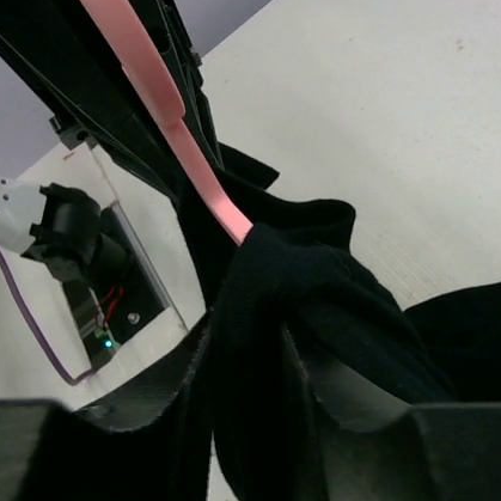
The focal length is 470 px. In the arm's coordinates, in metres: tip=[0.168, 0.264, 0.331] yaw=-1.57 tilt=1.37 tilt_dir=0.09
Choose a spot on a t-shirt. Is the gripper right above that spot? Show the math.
T-shirt: at (340, 303)
Going straight down, the gripper lands at: (395, 426)
Gap right in the picture ≈ 0.029 m (measured in the arm's xy plane; from this camera angle, the point appears left of the landing spot)
Gap up in the picture ≈ -0.003 m
Picture right, in the arm's axes = (cos(yaw), sin(yaw)) = (cos(-1.57), sin(-1.57)) = (0.001, -1.000)
Picture up, in the arm's axes = (-sin(yaw), cos(yaw)) = (1.000, 0.001)
Move = gap right × picture right + gap up × picture up = 0.029 × (0.001, -1.000) + (-0.003) × (1.000, 0.001) = (-0.003, -0.029) m
Target = tip + move = (0.168, 0.264) + (-0.003, -0.029) = (0.165, 0.235) m
Distance to move = √((-0.003)² + (-0.029)²) = 0.029 m
Lined up (within 0.02 m)? 0.029 ≥ 0.02, so no
